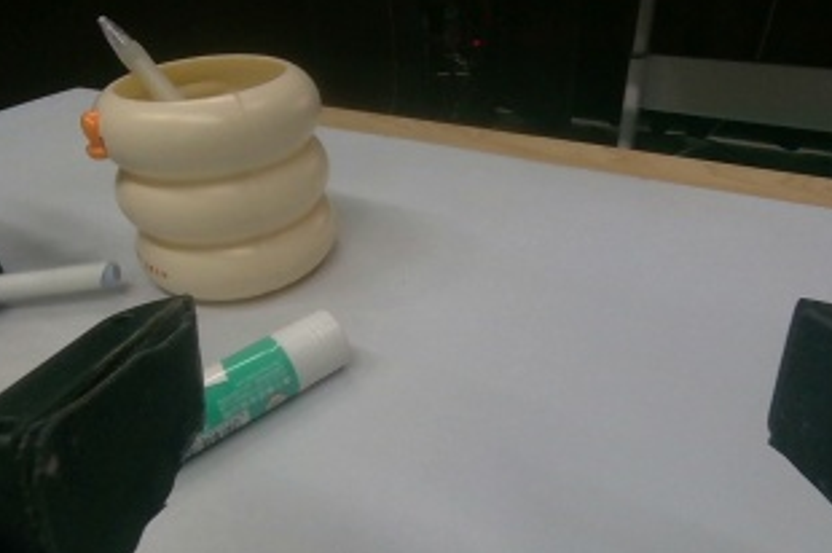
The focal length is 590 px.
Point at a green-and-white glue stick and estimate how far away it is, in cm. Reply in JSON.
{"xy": [261, 374], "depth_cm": 21.5}
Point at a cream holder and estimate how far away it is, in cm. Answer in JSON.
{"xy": [218, 157], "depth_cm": 24.3}
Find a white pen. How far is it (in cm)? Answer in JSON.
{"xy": [135, 60], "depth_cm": 27.8}
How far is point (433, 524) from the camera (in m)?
0.186
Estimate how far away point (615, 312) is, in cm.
27.1
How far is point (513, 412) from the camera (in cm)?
22.3
